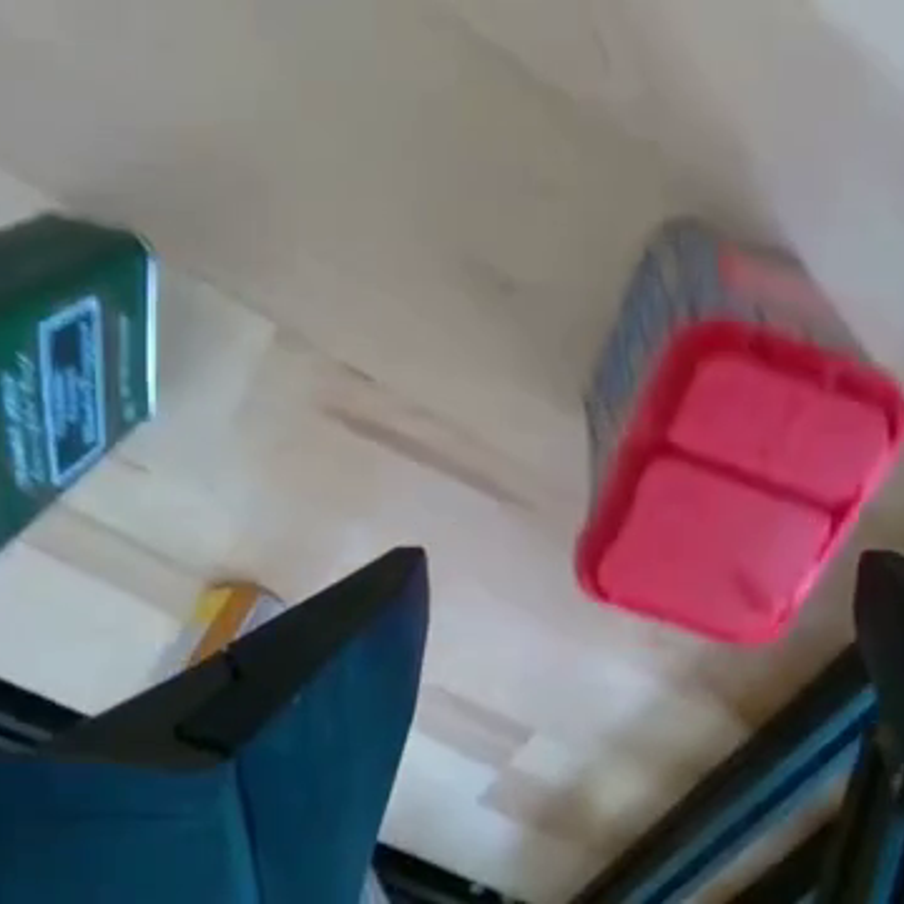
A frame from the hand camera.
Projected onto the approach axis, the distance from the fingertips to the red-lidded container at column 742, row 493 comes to 4.6 centimetres.
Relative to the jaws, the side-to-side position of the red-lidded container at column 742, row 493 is 2.1 centimetres right.
